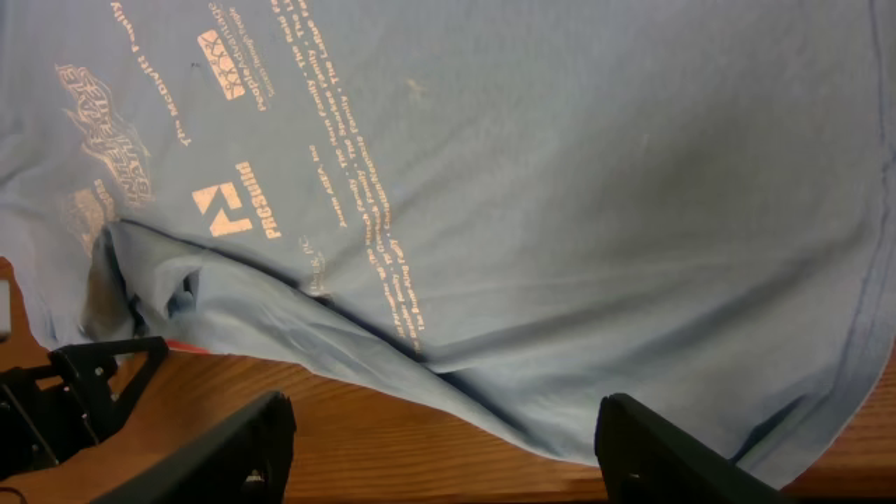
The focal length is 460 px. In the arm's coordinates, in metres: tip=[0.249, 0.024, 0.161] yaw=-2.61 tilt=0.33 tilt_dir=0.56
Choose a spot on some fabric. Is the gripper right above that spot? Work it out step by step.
Fabric: pixel (518, 209)
Spot straight below the gripper: (552, 185)
Gap right in the picture ≈ -0.017 m
Gap up in the picture ≈ -0.015 m
Picture right, in the arm's axes = (cos(yaw), sin(yaw)) = (cos(-2.61), sin(-2.61)) = (-0.862, -0.507)
Picture up, in the arm's axes = (-sin(yaw), cos(yaw)) = (0.507, -0.862)
Move = gap right · picture right + gap up · picture up = -0.017 · (-0.862, -0.507) + (-0.015) · (0.507, -0.862) = (0.007, 0.022) m
New position = tip + move = (0.249, 0.024) + (0.007, 0.022) = (0.256, 0.046) m
Length of the move = √(0.007² + 0.022²) = 0.023 m
Lined up (within 0.02 m)? 0.023 ≥ 0.02, so no
